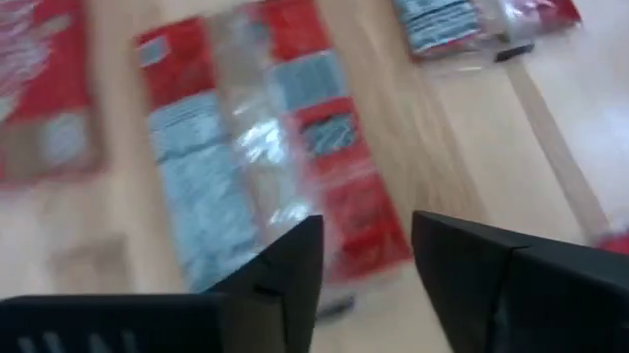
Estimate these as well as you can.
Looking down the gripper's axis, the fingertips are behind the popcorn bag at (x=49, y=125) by 71 mm.
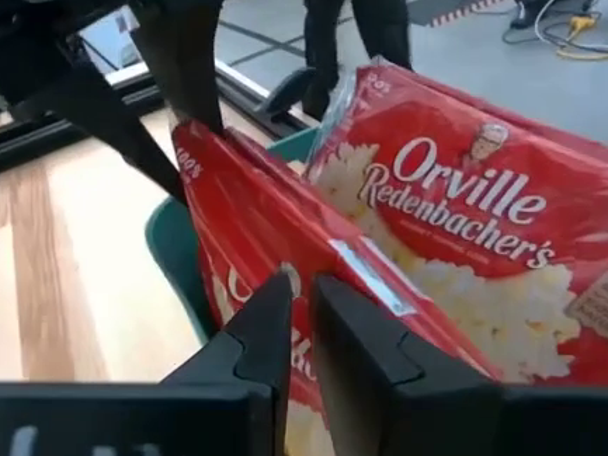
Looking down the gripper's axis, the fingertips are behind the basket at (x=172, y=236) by 97 mm.
